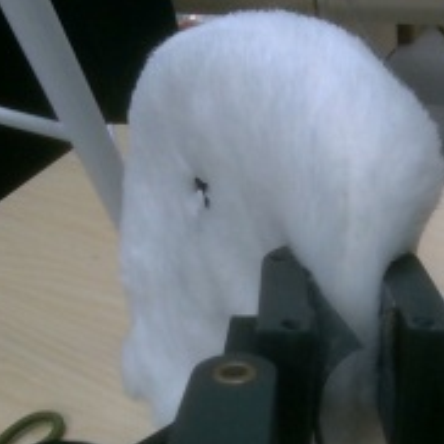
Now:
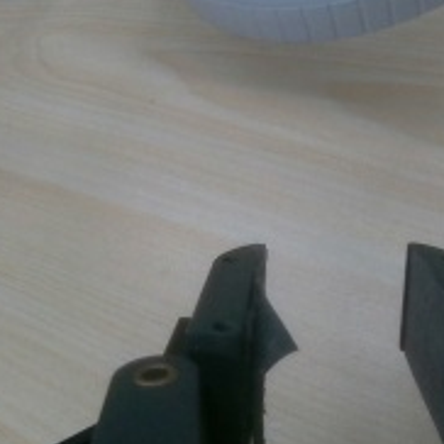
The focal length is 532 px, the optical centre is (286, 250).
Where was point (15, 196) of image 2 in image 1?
out of view
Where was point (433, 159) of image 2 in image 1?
out of view
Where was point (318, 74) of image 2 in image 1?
out of view
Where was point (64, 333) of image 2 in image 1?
out of view
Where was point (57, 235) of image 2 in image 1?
out of view
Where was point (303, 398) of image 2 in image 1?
out of view
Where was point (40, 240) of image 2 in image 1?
out of view
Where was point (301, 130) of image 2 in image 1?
out of view
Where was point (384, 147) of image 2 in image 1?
out of view
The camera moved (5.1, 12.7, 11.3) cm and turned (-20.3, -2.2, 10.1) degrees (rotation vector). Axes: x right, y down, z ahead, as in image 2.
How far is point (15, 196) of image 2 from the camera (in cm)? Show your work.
Match in image 1: out of view, so can't triangulate
Depth ≈ 21.5 cm
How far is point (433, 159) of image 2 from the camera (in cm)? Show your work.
Match in image 1: out of view, so can't triangulate
Depth ≈ 16.5 cm
